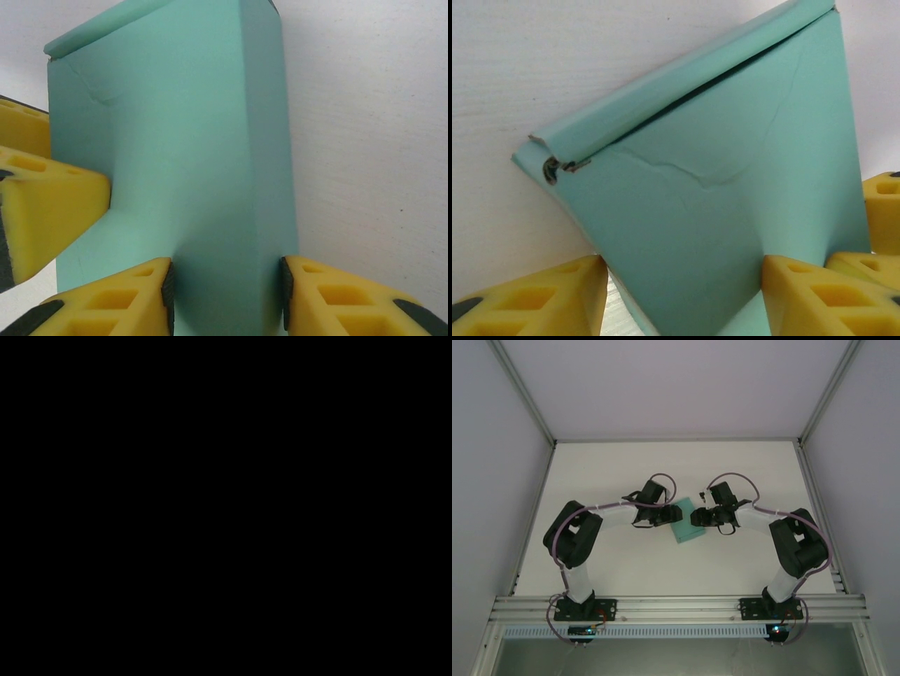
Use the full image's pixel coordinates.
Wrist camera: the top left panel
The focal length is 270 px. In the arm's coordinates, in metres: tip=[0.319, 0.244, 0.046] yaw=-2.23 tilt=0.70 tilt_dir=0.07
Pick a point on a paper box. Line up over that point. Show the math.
Paper box: at (182, 154)
Spot straight below the gripper: (228, 271)
Gap right in the image ≈ -0.013 m
Gap up in the image ≈ 0.041 m
Image right, in the arm's axes = (cos(yaw), sin(yaw)) = (cos(-2.23), sin(-2.23)) = (-0.612, -0.790)
Image up, in the arm's axes = (-sin(yaw), cos(yaw)) = (0.790, -0.612)
Move = gap right · image right + gap up · image up = -0.013 · (-0.612, -0.790) + 0.041 · (0.790, -0.612) = (0.040, -0.015) m
New position = tip + move = (0.319, 0.244) + (0.040, -0.015) = (0.359, 0.229) m
Distance to move = √(0.040² + (-0.015)²) = 0.043 m
Lined up before the move (within 0.02 m)? 0.043 ≥ 0.02, so no
